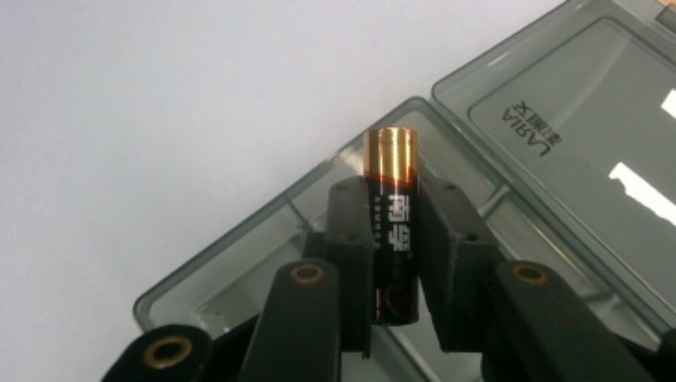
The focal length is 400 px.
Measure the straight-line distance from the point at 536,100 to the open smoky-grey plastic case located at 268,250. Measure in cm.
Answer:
13.9
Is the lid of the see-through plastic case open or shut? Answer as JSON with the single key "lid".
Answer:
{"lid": "open"}
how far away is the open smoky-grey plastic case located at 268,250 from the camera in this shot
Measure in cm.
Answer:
17.8
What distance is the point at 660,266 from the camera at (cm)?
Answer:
16.0
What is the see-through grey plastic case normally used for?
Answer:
It is normally used for storing and sorting small items.
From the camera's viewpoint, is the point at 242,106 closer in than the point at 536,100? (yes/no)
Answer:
no
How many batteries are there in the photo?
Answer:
There is one battery.
